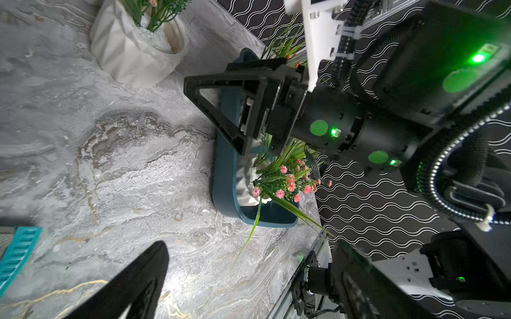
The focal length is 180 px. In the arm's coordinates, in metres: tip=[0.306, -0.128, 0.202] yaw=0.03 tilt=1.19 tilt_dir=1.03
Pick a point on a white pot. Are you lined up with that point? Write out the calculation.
White pot: at (135, 63)
Spot straight below the gripper: (114, 244)
Offset right in the image: about -0.043 m, after correcting for the viewing angle (in raw pixels, the point is right of the landing spot)
Offset up in the image: about 0.191 m
Image right, in the arm's axes = (cos(yaw), sin(yaw)) = (cos(0.03), sin(0.03)) = (1.000, 0.030)
Image up, in the arm's axes = (-sin(yaw), cos(yaw)) = (-0.030, 1.000)
Move = offset right * image right + offset up * image up = -0.043 * (1.000, 0.030) + 0.191 * (-0.030, 1.000) = (-0.049, 0.190) m
New position = tip + move = (0.306, -0.128) + (-0.049, 0.190) = (0.257, 0.062) m
Distance to move = sqrt((-0.049)^2 + 0.190^2) = 0.196 m
Lined up (within 0.02 m)? 0.196 >= 0.02, so no
